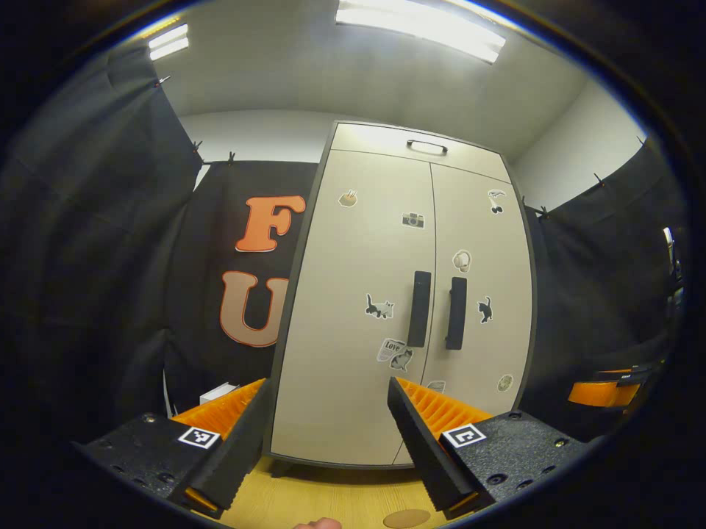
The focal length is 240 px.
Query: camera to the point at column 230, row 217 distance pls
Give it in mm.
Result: 1006
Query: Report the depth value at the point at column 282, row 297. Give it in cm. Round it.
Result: 90
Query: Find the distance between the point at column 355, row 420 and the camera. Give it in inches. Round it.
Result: 14
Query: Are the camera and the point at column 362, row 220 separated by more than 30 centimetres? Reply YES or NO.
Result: YES
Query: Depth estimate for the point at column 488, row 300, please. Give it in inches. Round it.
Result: 17
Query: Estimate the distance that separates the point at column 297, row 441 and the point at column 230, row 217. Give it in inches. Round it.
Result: 42
